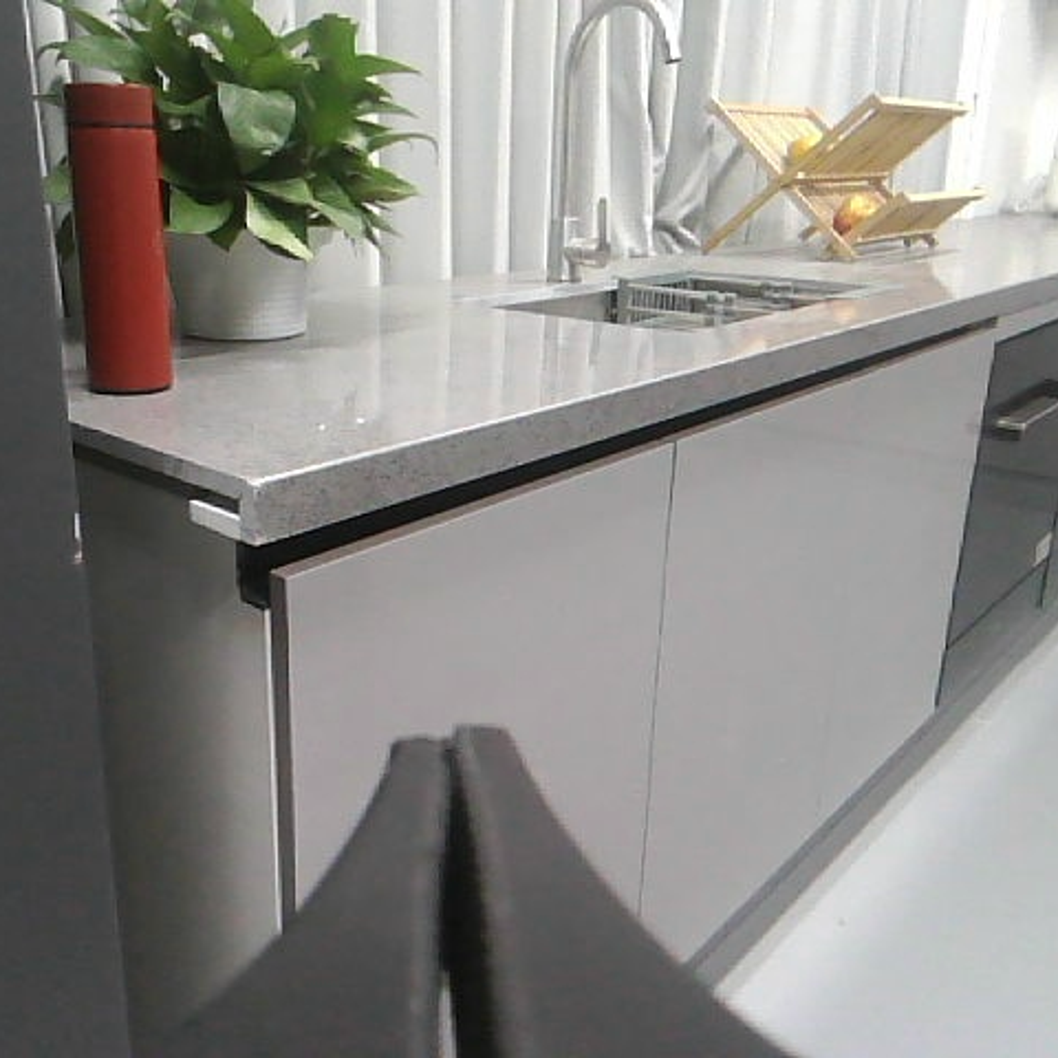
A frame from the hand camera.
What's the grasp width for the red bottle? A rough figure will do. 6 centimeters
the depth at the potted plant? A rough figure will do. 101 centimeters
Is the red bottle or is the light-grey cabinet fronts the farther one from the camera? The light-grey cabinet fronts
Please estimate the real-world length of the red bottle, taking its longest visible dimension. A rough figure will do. 23 centimeters
